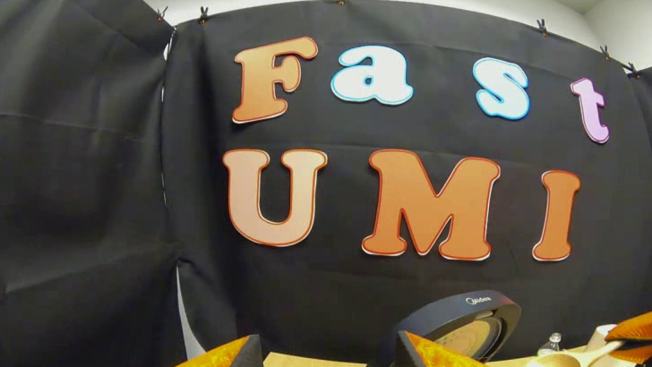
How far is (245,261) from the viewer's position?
2.839 ft

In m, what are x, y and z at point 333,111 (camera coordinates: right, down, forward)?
(0.022, -0.240, 0.813)

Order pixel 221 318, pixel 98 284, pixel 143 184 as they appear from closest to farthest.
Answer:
pixel 98 284 → pixel 143 184 → pixel 221 318

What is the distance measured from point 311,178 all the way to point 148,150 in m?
0.57

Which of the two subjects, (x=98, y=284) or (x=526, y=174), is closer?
(x=98, y=284)

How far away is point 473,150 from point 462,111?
0.444 feet

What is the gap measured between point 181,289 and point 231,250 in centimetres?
28.9

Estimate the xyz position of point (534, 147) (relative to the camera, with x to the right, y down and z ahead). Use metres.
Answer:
(0.627, -0.149, 0.699)

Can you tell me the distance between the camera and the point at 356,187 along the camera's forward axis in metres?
0.78

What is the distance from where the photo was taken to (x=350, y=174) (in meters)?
0.79

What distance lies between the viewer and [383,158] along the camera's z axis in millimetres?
769

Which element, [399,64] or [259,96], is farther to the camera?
[259,96]

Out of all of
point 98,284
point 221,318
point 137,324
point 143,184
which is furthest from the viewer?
point 221,318

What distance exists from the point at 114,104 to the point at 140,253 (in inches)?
20.86

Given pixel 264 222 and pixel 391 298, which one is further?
pixel 264 222

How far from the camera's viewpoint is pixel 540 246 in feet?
2.20

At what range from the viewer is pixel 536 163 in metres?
0.69

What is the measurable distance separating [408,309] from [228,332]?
0.69 meters

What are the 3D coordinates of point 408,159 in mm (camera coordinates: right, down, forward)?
(225, -77, 757)

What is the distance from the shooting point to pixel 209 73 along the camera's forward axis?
2.943 ft

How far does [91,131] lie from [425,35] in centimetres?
104.0

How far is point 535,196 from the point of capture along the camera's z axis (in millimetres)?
688

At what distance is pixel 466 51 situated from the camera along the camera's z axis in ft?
2.48
